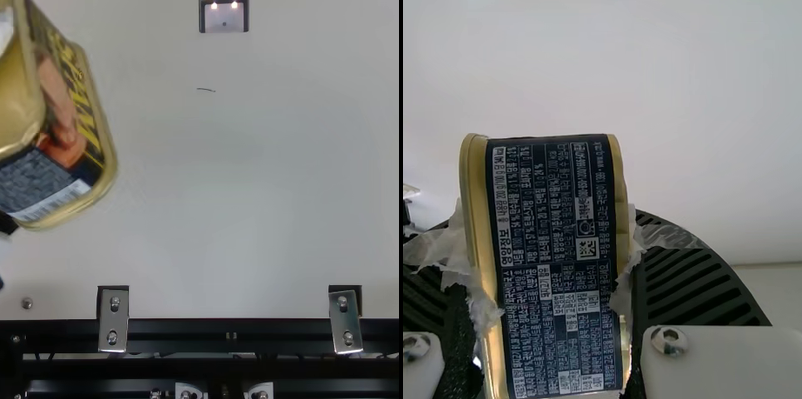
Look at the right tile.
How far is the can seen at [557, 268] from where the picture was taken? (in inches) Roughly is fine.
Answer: 4
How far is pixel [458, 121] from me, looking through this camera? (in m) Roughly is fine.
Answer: 0.96
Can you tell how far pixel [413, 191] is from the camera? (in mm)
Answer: 1567
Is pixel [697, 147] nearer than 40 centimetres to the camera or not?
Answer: No
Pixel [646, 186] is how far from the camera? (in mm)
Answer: 1043
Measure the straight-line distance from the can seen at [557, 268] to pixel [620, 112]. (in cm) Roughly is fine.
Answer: 73
